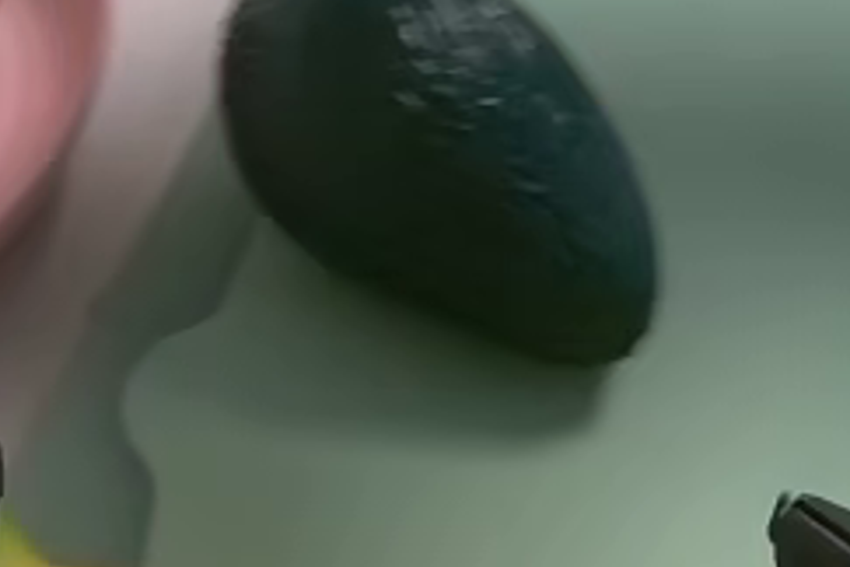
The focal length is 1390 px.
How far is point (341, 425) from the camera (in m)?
0.249
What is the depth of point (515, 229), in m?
0.231
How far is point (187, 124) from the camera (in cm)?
29.4
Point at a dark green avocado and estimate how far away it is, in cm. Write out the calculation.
Location: (418, 127)
Opposite edges: (350, 274), (548, 37)
Apparent size = √((548 − 350)² + (274 − 37)²) = 309 px
True size ≈ 5.3 cm
Depth = focal length × true size / apparent size = 1390 × 5.3 / 309 = 23.8 cm
